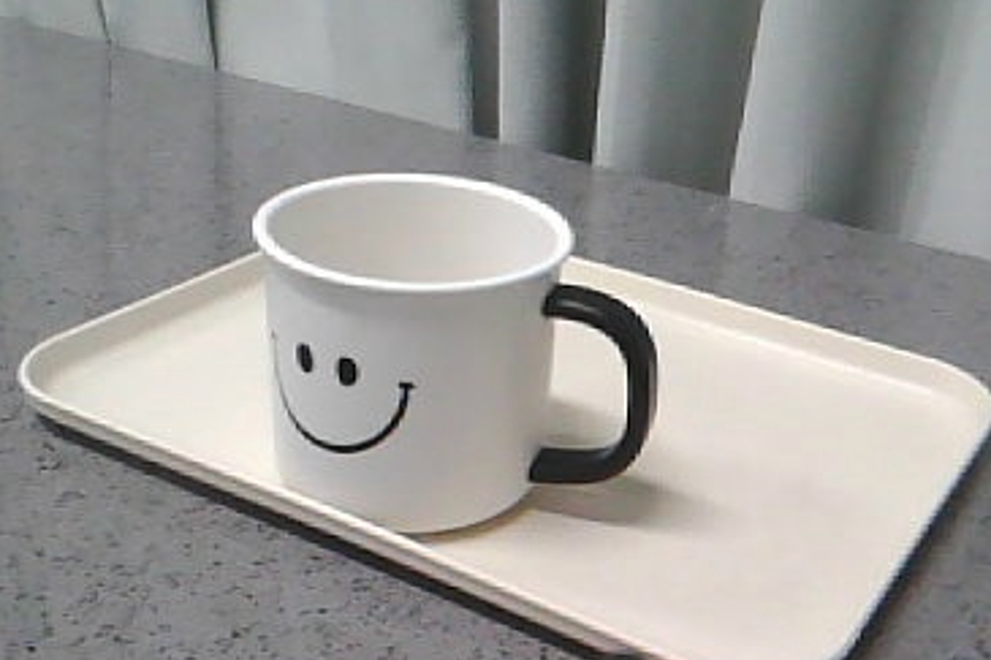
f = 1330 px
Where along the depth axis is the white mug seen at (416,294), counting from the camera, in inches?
14.1 inches

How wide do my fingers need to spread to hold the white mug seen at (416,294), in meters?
0.109 meters

